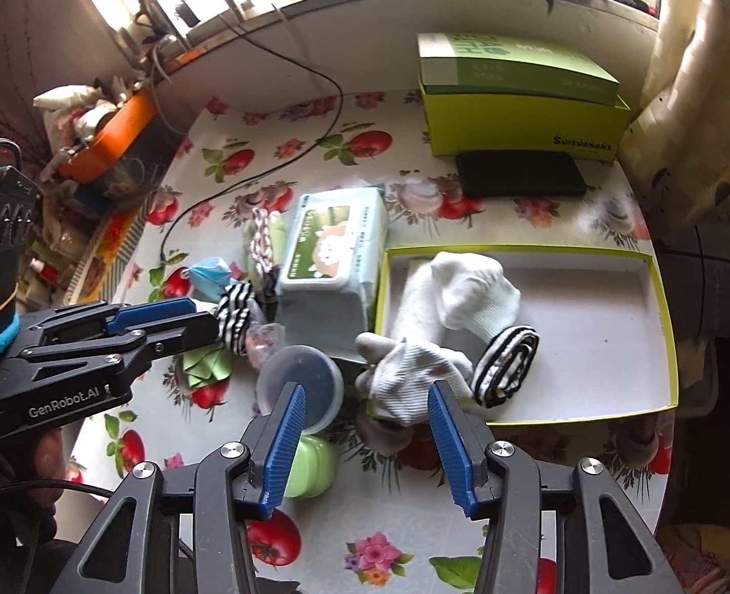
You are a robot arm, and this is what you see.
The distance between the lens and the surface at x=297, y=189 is 416 mm.
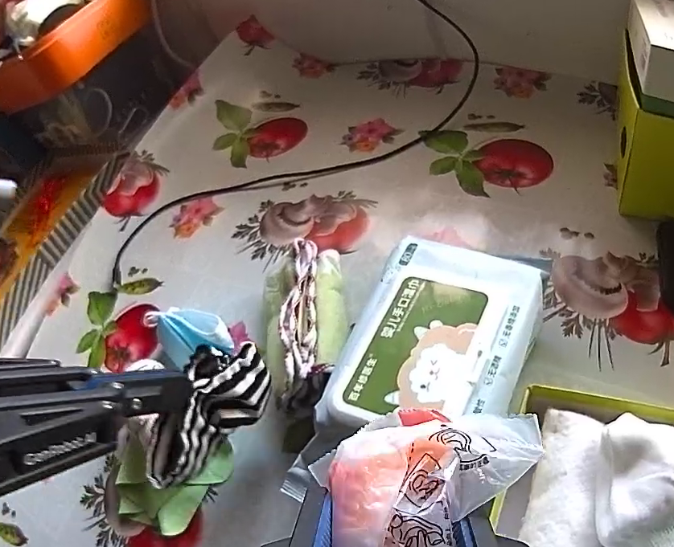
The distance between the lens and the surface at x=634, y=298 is 287 mm.
